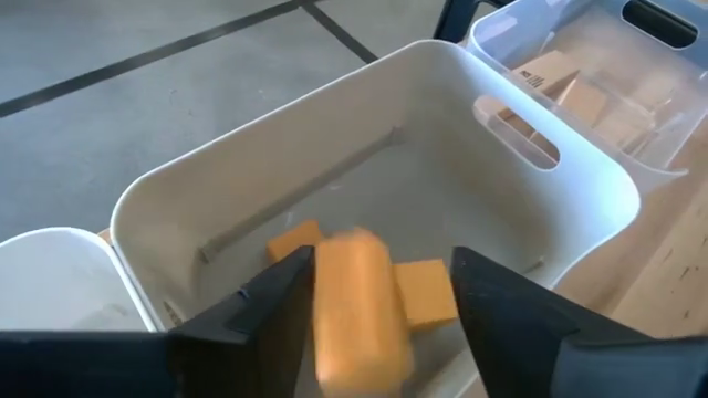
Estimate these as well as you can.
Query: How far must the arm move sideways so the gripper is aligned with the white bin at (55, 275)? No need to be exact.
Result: left by 13 cm
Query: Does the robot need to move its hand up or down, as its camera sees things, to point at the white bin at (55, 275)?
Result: down
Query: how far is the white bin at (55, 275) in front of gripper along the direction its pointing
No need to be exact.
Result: approx. 2 cm
